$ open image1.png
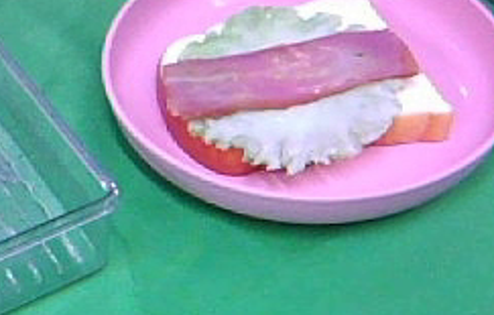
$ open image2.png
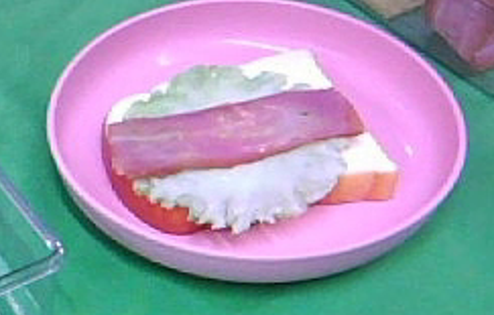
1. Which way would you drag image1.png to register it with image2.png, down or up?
down
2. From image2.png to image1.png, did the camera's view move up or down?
down
